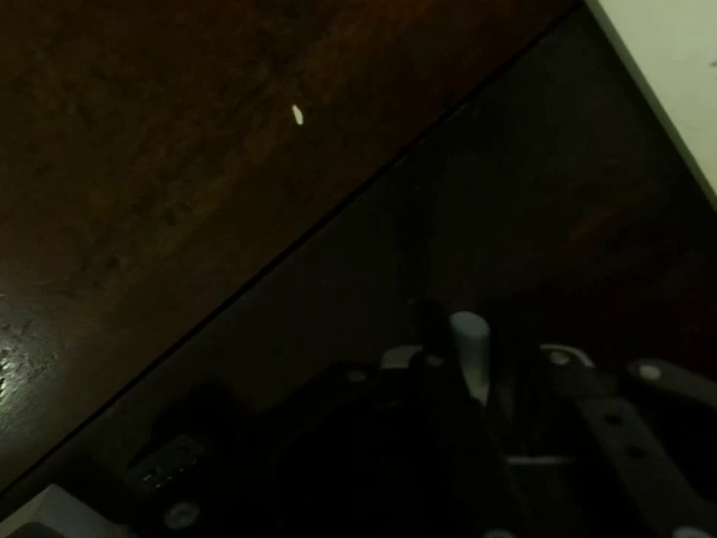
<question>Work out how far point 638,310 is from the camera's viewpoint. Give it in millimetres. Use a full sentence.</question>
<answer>Seen from the camera, point 638,310 lies at a depth of 280 mm.</answer>
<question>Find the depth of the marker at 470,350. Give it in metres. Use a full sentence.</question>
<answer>Relative to the camera, the marker at 470,350 sits at a depth of 0.16 m.</answer>
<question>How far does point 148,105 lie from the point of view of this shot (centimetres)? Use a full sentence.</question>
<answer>Point 148,105 sits 26 cm from the camera.</answer>
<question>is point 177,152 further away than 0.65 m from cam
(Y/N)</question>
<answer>N</answer>
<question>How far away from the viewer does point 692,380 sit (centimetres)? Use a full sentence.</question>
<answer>Measured from the camera, point 692,380 is 12 cm away.</answer>
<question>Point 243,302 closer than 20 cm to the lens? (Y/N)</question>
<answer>N</answer>
